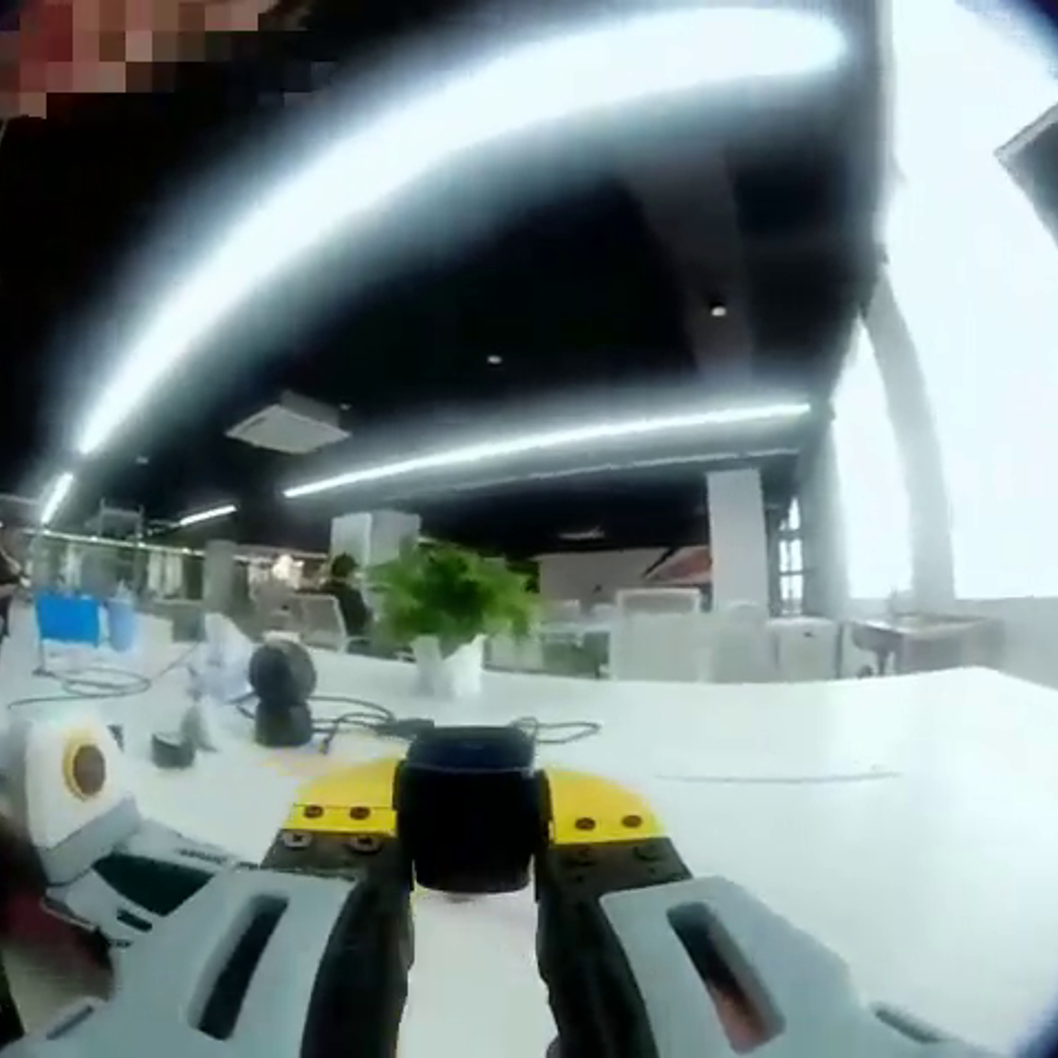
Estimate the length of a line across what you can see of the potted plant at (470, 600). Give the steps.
Actual span ≈ 25.6 cm
Edges: (404, 644), (513, 574)
Span in the image = √((513 − 404)² + (644 − 574)²) = 130 px
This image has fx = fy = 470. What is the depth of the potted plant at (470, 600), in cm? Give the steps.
Distance from the camera = focal length × actual span / span in the image = 470 × 25.6 / 130 = 92.6 cm
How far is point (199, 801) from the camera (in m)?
0.318
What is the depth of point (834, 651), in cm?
200.9
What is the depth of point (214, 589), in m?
4.575
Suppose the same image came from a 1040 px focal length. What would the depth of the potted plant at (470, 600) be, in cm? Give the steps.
Distance from the camera = focal length × actual span / span in the image = 1040 × 25.6 / 130 = 204.8 cm
